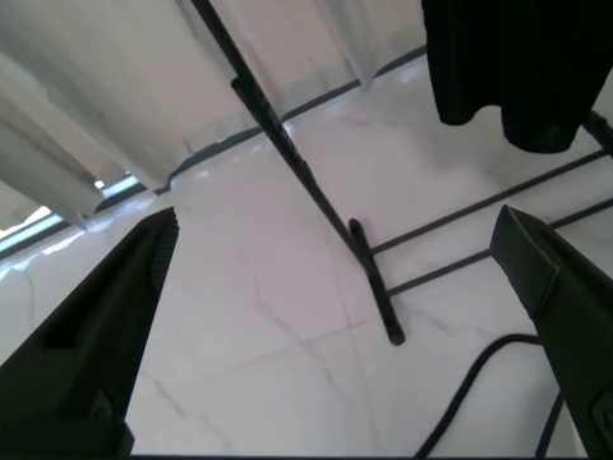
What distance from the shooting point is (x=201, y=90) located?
150.8 centimetres

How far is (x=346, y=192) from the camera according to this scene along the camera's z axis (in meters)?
1.38

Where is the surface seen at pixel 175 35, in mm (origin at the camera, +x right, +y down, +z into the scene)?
(-421, -628, 1320)

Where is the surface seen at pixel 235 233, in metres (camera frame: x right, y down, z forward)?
(-0.252, 0.012, 1.477)

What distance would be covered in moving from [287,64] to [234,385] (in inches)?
43.86

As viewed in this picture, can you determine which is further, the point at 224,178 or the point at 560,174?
the point at 224,178

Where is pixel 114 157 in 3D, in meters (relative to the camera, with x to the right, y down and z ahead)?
(-0.712, -0.268, 1.519)

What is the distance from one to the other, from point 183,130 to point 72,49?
0.47m

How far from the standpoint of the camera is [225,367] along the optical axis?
4.032 ft

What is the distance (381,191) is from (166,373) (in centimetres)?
89.4

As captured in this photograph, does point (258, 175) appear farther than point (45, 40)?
Yes

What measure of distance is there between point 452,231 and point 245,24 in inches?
37.11

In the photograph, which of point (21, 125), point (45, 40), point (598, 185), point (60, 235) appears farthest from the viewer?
point (60, 235)

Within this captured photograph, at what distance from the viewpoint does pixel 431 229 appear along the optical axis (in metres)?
1.19

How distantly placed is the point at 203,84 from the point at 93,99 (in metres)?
0.38

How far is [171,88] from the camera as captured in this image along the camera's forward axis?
58.33 inches

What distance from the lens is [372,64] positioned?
1531 millimetres

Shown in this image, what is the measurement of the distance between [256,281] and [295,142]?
1.851 feet

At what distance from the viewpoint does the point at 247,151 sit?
65.40 inches

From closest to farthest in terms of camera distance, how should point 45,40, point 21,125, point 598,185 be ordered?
point 598,185 < point 45,40 < point 21,125

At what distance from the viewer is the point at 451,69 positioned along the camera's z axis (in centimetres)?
77.4

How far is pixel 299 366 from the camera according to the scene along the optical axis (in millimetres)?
1146

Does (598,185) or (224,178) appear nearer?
(598,185)
